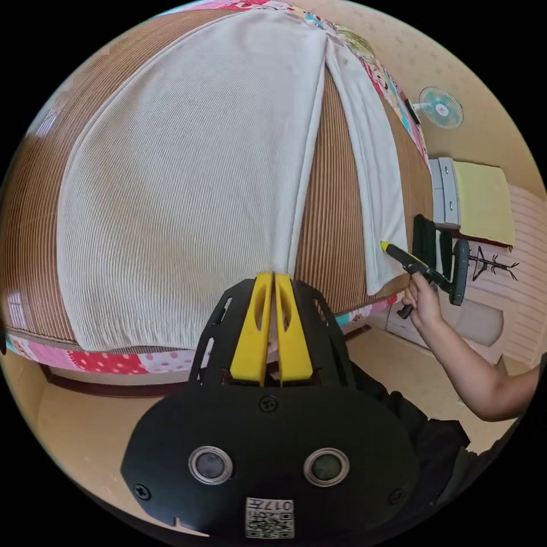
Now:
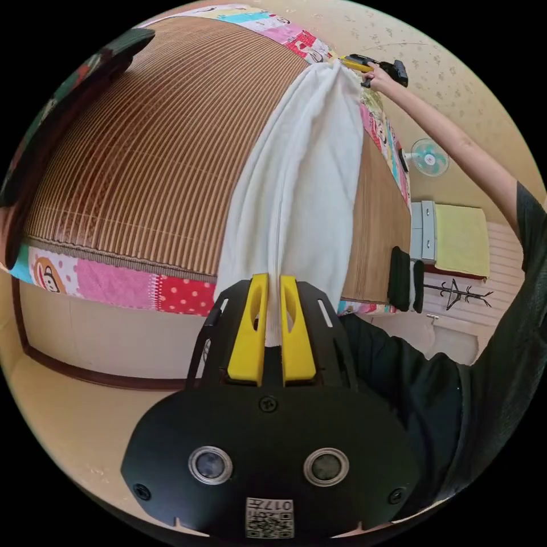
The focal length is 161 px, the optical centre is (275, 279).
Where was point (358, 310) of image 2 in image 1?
[371, 314]
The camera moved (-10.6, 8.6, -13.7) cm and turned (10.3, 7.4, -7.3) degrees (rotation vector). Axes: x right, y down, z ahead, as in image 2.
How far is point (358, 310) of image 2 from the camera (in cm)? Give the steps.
Same point in image 1: (371, 314)
Lens distortion: too large to triangulate
Depth by eye ≈ 53.8 cm
